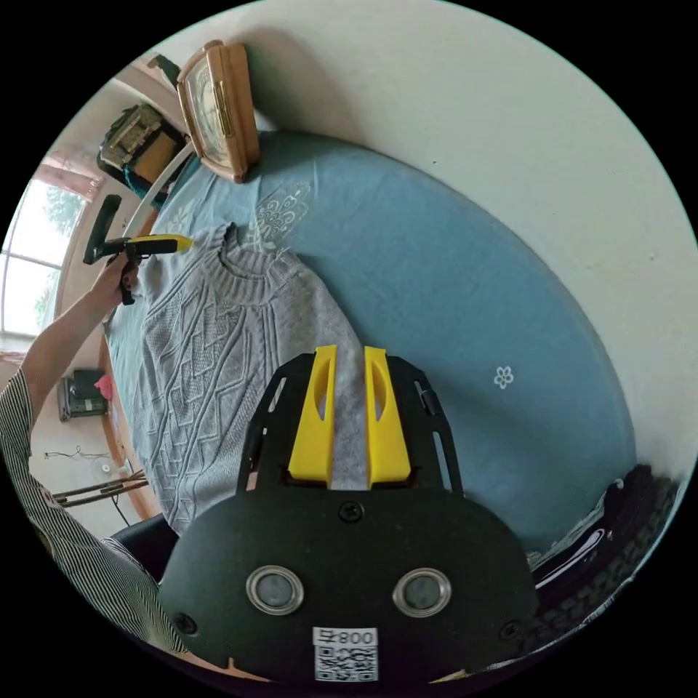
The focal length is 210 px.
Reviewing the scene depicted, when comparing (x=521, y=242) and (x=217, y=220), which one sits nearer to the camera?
(x=521, y=242)

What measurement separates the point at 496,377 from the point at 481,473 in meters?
0.13

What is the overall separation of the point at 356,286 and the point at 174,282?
1.557 feet

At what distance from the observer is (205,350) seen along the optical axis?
0.34 metres

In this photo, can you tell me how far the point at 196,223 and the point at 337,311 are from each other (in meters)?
0.53

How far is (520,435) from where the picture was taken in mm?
205

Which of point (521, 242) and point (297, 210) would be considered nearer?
point (521, 242)

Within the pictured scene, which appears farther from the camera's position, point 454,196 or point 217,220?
point 217,220

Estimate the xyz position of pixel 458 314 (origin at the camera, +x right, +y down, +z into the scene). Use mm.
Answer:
(132, -52, 235)

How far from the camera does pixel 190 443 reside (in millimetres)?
357

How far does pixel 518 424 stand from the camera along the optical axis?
207 mm

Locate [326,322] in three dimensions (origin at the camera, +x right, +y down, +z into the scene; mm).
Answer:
(-35, -44, 267)

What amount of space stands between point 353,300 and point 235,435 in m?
0.30

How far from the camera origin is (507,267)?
21.6 centimetres

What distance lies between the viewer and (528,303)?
207 millimetres

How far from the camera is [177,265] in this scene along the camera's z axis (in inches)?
15.25

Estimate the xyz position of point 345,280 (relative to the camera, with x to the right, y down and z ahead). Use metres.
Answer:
(-0.010, -0.106, 0.277)

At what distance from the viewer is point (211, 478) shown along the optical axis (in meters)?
0.32

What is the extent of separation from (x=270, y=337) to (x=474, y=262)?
30.1cm

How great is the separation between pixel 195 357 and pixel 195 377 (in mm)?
41

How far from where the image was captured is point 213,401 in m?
0.33
